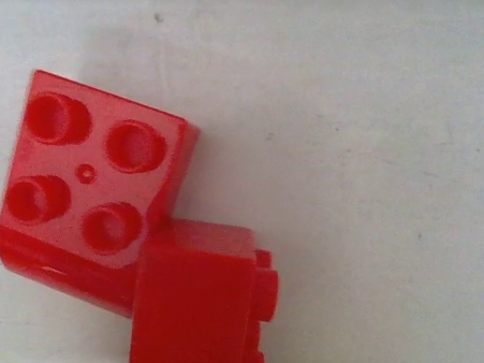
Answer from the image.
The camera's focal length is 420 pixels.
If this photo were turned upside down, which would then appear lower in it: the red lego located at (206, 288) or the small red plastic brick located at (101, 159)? The small red plastic brick.
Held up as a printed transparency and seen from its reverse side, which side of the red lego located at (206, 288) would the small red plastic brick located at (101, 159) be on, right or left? Right.
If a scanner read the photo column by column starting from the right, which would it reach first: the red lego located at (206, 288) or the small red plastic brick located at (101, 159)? The red lego.
